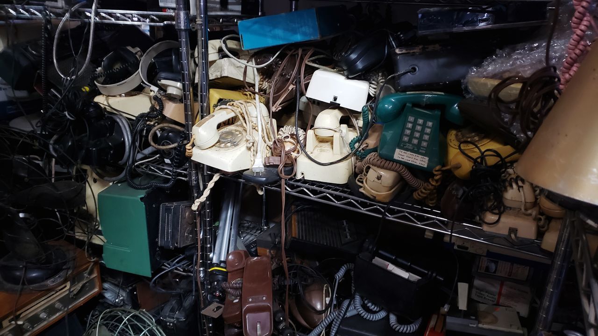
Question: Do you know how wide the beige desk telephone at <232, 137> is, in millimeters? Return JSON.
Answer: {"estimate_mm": 181}

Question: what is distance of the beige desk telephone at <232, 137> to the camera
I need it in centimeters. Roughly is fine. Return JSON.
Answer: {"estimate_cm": 118}

